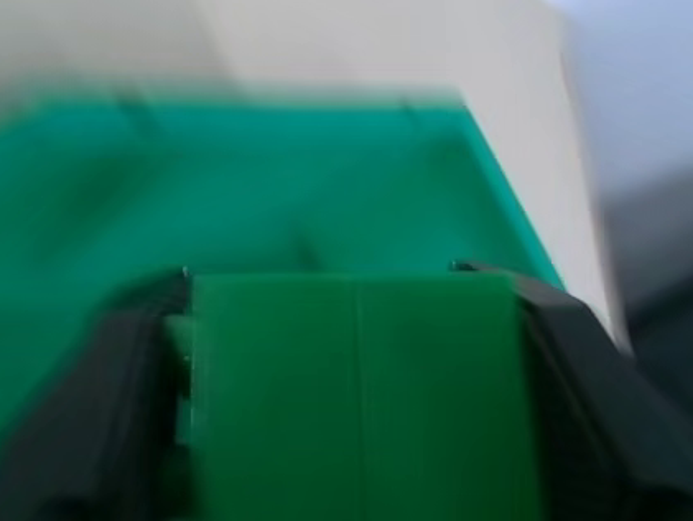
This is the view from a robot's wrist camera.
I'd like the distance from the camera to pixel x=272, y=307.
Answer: 7.5 cm
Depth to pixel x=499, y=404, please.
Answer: 7.5 cm
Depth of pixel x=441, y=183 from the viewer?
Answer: 23.4 cm
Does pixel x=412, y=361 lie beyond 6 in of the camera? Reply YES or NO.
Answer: NO
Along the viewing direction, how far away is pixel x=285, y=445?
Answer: 7.2 cm
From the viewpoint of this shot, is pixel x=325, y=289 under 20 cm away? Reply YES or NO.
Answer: YES
